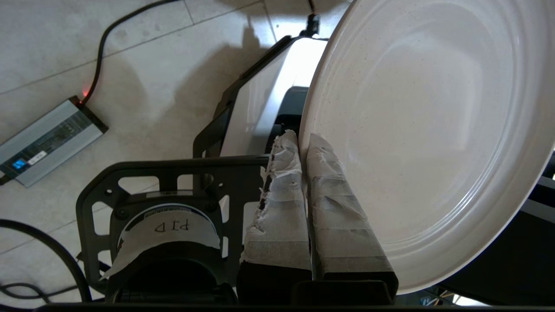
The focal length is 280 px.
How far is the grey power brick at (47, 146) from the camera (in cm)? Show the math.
Real span ≈ 10.2 cm
Opposite edges: (32, 124), (60, 165)
Span in the image = √((60 - 32)² + (165 - 124)²) = 50 px
Depth = focal length · real span / span in the image = 280 · 10.2 / 50 = 57.1 cm
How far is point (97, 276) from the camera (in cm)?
26.5
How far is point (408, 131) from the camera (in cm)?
17.1
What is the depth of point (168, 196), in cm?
25.3
